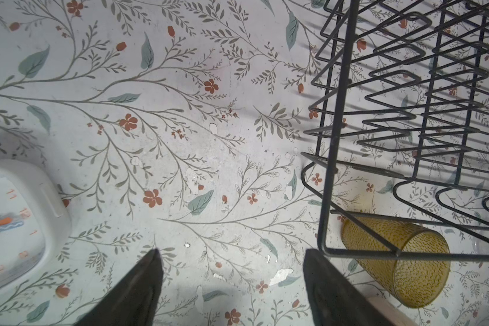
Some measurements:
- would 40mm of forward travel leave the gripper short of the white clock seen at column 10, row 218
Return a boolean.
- True
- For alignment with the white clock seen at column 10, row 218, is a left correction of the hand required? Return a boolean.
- True
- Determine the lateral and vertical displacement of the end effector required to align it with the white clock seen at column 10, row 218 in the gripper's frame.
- 177mm left; 26mm down
